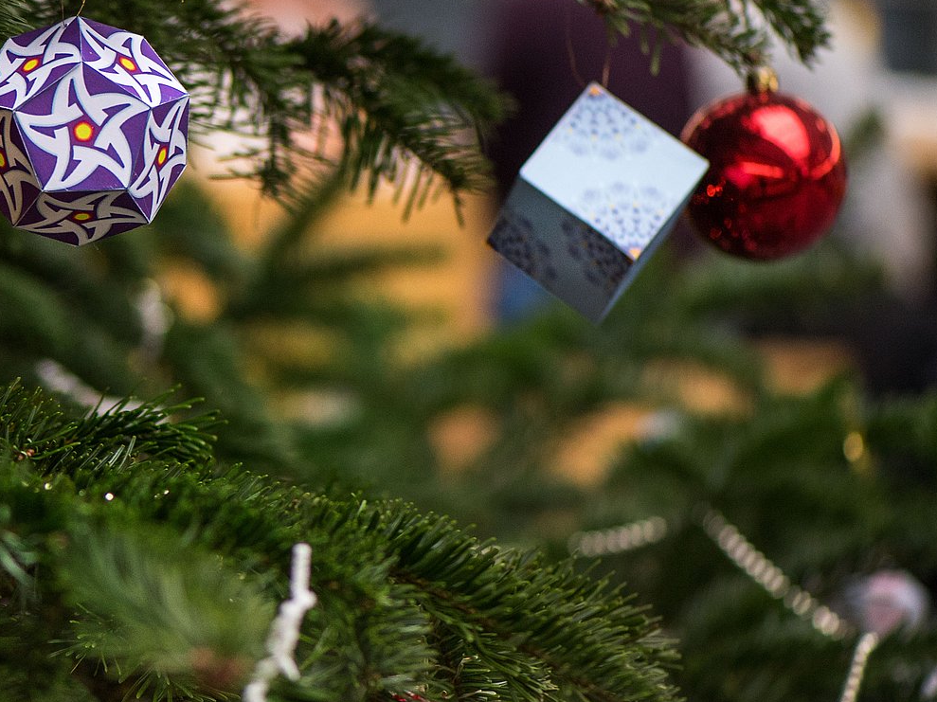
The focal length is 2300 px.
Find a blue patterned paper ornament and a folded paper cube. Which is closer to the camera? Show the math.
Blue patterned paper ornament: at (80, 130), depth: about 66.5 cm
Folded paper cube: at (595, 203), depth: about 74.5 cm
Compare the depths: 66.5 < 74.5
Closer: blue patterned paper ornament
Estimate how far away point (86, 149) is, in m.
0.665
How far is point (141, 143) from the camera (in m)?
0.674
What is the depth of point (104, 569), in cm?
55.1
